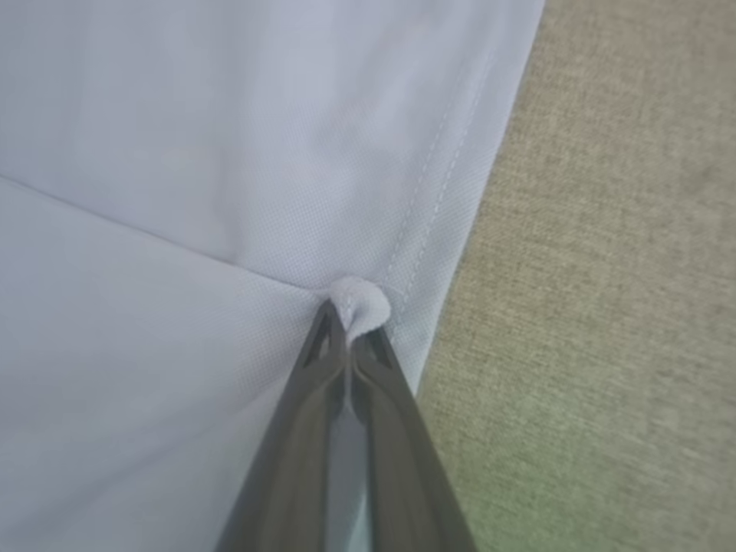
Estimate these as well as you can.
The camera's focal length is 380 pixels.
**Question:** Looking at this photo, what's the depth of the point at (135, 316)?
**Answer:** 9.9 cm

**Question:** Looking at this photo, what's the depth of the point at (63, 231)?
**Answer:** 10.3 cm

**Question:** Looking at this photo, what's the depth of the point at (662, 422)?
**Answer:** 9.2 cm

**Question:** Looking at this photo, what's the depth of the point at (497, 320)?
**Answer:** 9.7 cm

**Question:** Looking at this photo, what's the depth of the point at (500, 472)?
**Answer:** 9.2 cm

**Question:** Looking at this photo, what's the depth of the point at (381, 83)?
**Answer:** 10.8 cm

